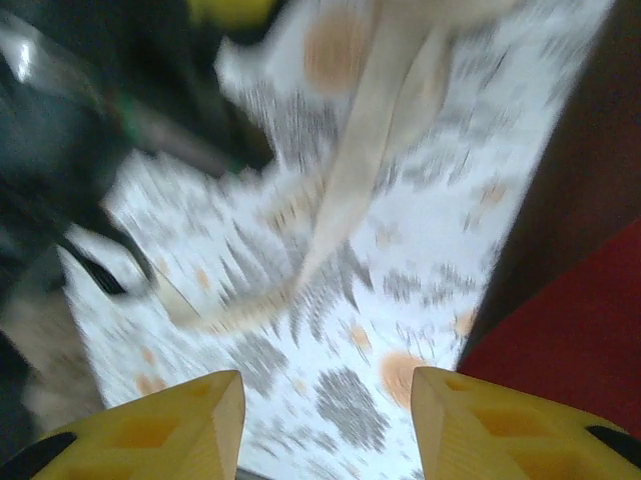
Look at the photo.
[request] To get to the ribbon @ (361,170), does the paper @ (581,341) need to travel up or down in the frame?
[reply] up
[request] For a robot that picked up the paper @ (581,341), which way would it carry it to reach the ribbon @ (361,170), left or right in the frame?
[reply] left
